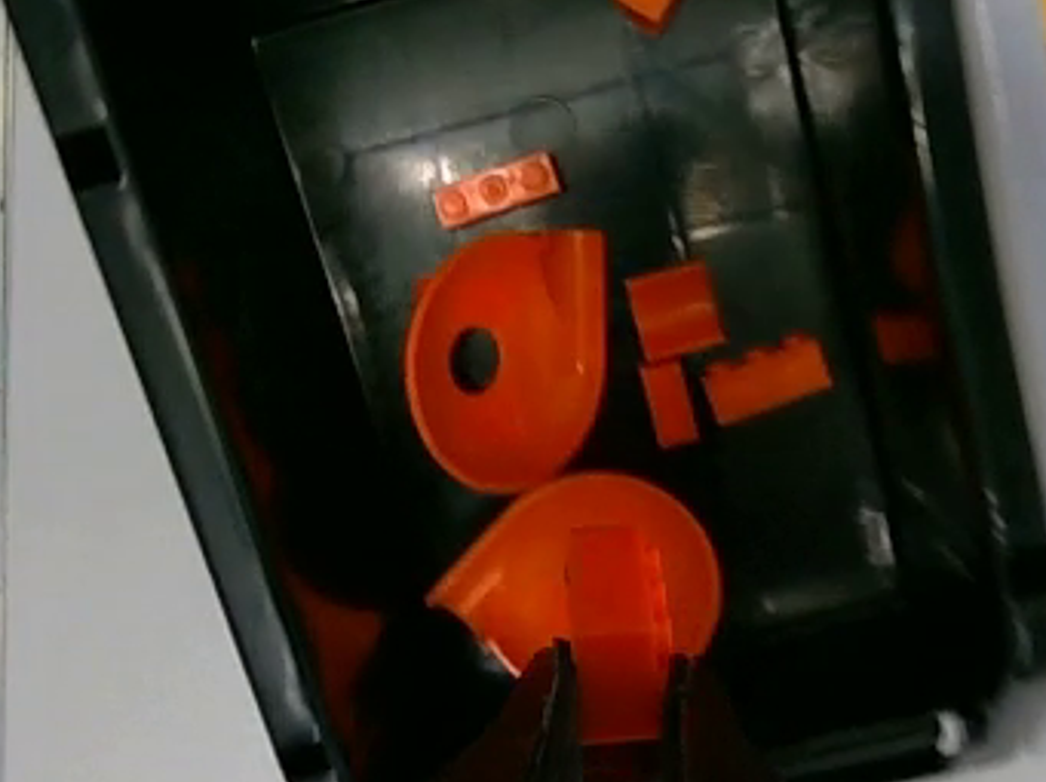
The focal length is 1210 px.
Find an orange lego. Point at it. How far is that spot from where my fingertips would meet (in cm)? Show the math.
Where the fingertips would meet: at (629, 675), depth: about 14.9 cm
Orange lego: at (529, 179), depth: about 22.6 cm
Forward = object depth - fingertip depth = 22.6 - 14.9 = 7.7 cm
Right of the fingertips: about -2.2 cm
Down from the fingertips: about -8.4 cm
Total distance = sqrt(forward^2 + right^2 + down^2) = sqrt(7.7^2 + (-2.2)^2 + (-8.4)^2) = 11.6 cm
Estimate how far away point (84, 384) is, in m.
0.24
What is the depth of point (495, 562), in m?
0.23
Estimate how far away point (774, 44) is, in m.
0.23
